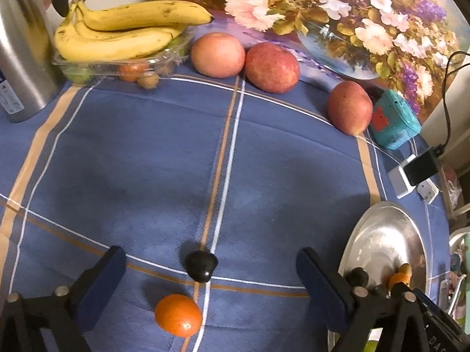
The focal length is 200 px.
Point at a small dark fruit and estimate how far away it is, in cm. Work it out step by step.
Position in the image: (201, 263)
Edges: (185, 258), (213, 272)
Apparent size = sqrt((213 - 185)**2 + (272 - 258)**2) = 31 px
Physical size ~ 2.3 cm
Depth = focal length * physical size / apparent size = 200 * 2.3 / 31 = 14.8 cm
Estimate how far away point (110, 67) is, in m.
0.197
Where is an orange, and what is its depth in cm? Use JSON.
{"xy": [176, 313], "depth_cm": 12.1}
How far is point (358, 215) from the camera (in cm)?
19.6
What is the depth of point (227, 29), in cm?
23.9
